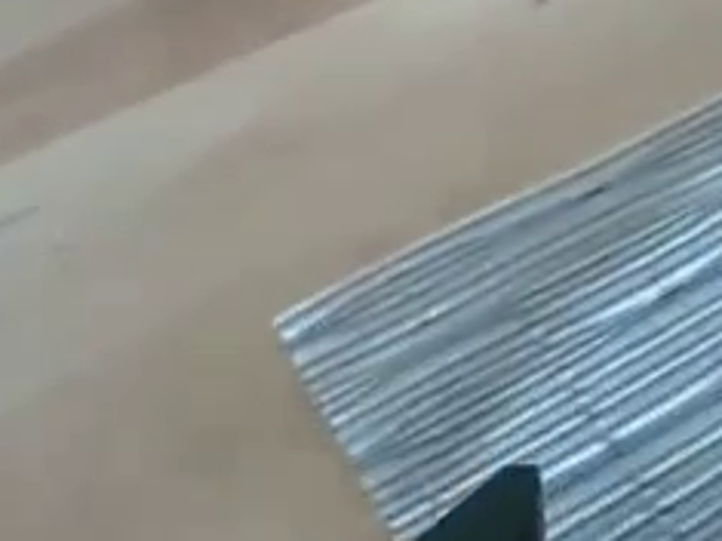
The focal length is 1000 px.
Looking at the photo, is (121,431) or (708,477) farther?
(121,431)

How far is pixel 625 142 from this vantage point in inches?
6.05

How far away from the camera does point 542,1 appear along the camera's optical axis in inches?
6.75

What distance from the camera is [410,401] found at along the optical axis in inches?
5.55

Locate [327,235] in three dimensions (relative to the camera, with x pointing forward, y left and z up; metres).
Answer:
(0.158, 0.004, 0.005)

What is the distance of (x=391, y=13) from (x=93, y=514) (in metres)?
0.094

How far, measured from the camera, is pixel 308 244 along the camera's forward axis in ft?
0.517

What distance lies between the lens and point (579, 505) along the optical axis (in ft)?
0.417

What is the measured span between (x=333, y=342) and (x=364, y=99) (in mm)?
44

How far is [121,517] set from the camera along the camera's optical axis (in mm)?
143

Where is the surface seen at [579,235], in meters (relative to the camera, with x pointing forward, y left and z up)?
(0.147, -0.033, 0.005)

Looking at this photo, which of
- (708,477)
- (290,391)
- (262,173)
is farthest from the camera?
(262,173)

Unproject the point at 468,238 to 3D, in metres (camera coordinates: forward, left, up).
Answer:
(0.152, -0.016, 0.005)

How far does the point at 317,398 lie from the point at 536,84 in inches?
2.45

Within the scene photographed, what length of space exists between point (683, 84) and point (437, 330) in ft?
0.188

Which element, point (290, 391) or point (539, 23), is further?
point (539, 23)

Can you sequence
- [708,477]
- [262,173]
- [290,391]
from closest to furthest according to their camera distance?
[708,477]
[290,391]
[262,173]

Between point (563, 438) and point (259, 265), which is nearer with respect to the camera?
point (563, 438)

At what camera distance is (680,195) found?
147mm

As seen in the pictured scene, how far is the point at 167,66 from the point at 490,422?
87 mm

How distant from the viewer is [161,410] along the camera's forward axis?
0.491 feet

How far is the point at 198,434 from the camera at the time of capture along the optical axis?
14.6cm

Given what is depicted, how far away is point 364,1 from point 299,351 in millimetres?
67
